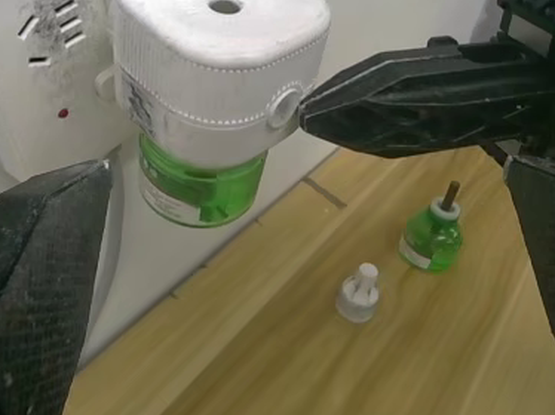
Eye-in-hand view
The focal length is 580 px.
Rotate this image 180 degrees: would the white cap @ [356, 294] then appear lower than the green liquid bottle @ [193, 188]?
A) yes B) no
B
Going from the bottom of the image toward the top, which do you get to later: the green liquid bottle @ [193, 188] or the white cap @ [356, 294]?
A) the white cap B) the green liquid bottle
B
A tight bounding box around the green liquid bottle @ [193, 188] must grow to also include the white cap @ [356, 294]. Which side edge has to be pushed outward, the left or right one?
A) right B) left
A
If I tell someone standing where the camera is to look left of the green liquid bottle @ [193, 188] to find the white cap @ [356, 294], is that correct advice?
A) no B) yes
A
